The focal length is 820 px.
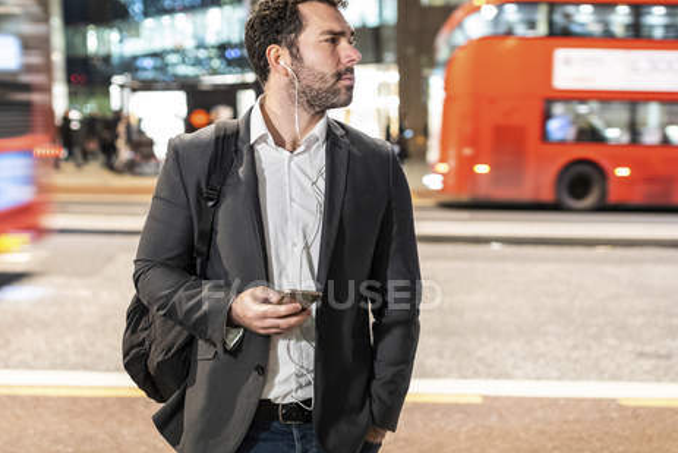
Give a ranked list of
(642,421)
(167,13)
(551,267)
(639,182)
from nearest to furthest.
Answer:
(642,421), (551,267), (639,182), (167,13)

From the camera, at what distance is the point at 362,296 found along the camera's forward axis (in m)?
1.91

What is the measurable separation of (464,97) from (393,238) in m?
13.0

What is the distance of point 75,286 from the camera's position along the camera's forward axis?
26.4ft

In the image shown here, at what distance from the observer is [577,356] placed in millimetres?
5891

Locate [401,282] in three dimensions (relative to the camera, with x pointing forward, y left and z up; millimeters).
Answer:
(1949, -148, -131)

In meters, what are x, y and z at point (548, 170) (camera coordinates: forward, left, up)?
(14.92, -3.78, 1.01)

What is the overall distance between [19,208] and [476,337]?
15.1ft

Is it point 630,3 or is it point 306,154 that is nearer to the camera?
point 306,154

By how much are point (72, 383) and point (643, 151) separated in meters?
12.2

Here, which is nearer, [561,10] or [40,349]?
[40,349]

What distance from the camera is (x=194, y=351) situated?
6.15 ft

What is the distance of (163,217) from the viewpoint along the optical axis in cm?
185

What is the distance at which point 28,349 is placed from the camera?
230 inches

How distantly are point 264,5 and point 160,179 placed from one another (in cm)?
45

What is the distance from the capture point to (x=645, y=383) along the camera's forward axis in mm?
5284

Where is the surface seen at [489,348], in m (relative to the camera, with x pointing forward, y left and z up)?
(6.10, -1.11, -0.89)

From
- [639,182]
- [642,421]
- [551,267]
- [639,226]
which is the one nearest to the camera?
[642,421]

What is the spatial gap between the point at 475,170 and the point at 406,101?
14.9m

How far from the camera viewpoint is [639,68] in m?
14.3

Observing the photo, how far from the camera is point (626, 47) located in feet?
46.7

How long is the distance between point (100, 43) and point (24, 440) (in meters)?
45.0

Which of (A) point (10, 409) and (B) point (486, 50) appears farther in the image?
(B) point (486, 50)
